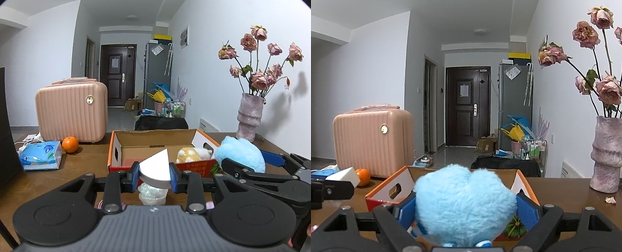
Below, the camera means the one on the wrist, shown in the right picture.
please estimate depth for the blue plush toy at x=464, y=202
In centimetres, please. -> Estimated at 11.0 centimetres.
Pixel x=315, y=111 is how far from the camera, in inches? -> I'd say 122.1 inches.
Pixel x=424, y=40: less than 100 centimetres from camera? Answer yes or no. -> no
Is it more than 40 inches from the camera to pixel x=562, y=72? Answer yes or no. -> yes
